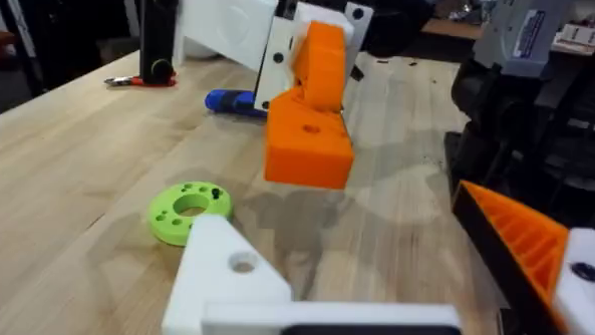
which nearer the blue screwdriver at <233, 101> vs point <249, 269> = point <249, 269>
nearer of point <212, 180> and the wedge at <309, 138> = the wedge at <309, 138>
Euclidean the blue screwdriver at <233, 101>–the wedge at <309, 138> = 46.0 centimetres
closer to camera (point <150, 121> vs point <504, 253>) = point <504, 253>
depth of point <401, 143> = 56.6 centimetres
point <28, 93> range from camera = 271.4 centimetres
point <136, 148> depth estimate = 51.8 centimetres
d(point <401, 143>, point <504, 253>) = 41.8 centimetres
